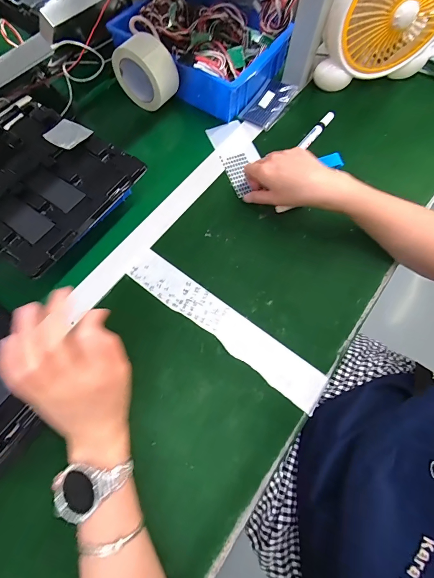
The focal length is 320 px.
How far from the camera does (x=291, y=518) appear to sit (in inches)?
18.19

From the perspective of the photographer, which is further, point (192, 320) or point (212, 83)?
point (212, 83)

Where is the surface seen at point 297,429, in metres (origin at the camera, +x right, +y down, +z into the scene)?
(0.092, 0.160, 0.396)

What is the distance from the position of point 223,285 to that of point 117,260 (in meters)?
0.164

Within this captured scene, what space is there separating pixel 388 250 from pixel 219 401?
0.308 m

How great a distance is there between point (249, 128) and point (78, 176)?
0.310 metres

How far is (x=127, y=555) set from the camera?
29.7 centimetres

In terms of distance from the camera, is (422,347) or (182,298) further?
(422,347)

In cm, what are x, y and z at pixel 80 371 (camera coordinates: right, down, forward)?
(-11.8, 7.0, 27.9)

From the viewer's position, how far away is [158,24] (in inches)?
20.18

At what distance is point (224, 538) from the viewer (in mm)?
360

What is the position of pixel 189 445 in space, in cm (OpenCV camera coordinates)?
(-3.3, 17.5, 38.2)

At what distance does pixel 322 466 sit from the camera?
43.2 centimetres

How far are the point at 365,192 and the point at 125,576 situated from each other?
46.7cm

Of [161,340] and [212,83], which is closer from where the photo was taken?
[161,340]

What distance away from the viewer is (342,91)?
22.64 inches

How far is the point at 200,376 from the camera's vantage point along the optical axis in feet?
1.342

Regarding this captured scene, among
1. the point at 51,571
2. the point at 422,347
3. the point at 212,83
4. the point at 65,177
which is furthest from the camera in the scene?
the point at 422,347

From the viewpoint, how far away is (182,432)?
0.386 m

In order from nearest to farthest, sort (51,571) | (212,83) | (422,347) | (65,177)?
(51,571) < (65,177) < (212,83) < (422,347)

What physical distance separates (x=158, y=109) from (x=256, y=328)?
17.15 inches

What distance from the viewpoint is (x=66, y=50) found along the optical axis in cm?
59.5

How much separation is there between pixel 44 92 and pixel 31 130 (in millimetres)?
129
